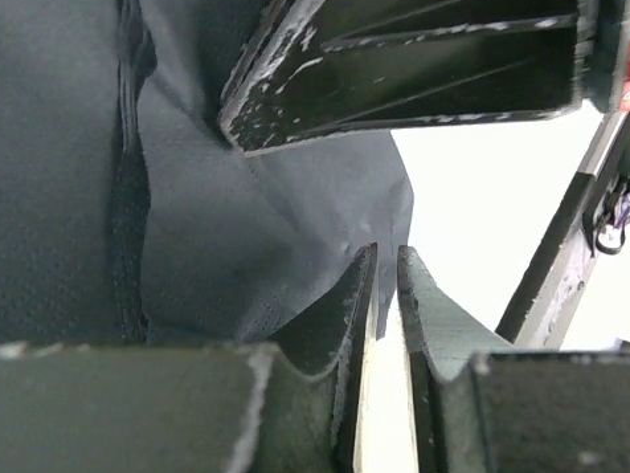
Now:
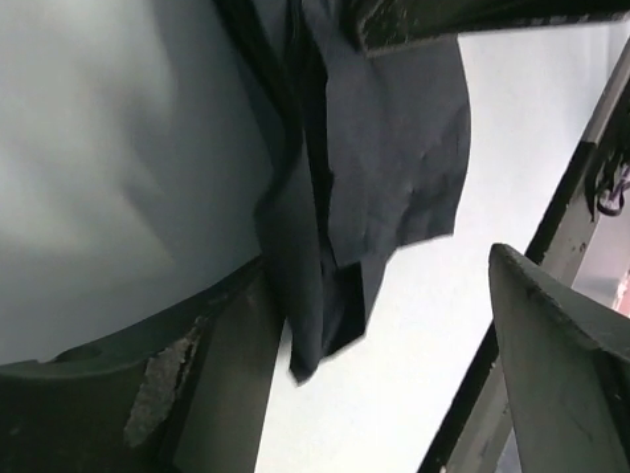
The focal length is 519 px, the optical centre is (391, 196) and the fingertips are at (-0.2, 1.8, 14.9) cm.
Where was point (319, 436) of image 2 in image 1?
out of view
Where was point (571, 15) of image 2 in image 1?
[487, 113]
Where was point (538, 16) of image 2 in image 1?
[446, 113]
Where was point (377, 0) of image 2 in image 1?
[241, 98]
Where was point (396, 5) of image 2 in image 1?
[266, 103]
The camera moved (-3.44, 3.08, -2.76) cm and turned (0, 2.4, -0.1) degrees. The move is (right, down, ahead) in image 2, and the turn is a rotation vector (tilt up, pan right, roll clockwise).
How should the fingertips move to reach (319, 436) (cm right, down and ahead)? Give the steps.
In image 1: out of view, so can't triangulate
Depth by eye ≈ 19.6 cm
Right of the camera = (x - centre x) · depth / focal length = (319 - 391) · 19.6 / 519 = -2.7 cm
Down from the camera = (y - centre y) · depth / focal length = (436 - 196) · 19.6 / 519 = 9.1 cm
Offset = (right, down, depth) - fingertips = (-2.7, 9.1, 19.6) - (-0.2, 1.8, 14.9) = (-2.5, 7.3, 4.7) cm
Between the fingers? no
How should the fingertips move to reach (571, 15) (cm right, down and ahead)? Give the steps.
In image 1: (487, 113)
Lens distortion: small
Without the rotation = (487, 113) rotated by (0, -2.4, 0.1) degrees = (465, 114)
Parallax in x = 465 - 571 = -106 px
Pixels from centre = 465 - 391 = 74 px
Depth = (focal length · move right - pixels from centre · move ahead) / parallax = (519 · (-3.44) - 74 · (-2.76)) / (-106) = (-1785.36 - (-204.24)) / (-106) = -1581.12 / (-106) = 14.9 cm
Right of the camera = (x - centre x) · depth / focal length = (571 - 391) · 14.9 / 519 = 5.2 cm
Down from the camera = (y - centre y) · depth / focal length = (15 - 196) · 14.9 / 519 = -5.2 cm
Offset = (right, down, depth) - fingertips = (5.2, -5.2, 14.9) - (-0.2, 1.8, 14.9) = (5.4, -7.0, 0.0) cm
Between the fingers? no
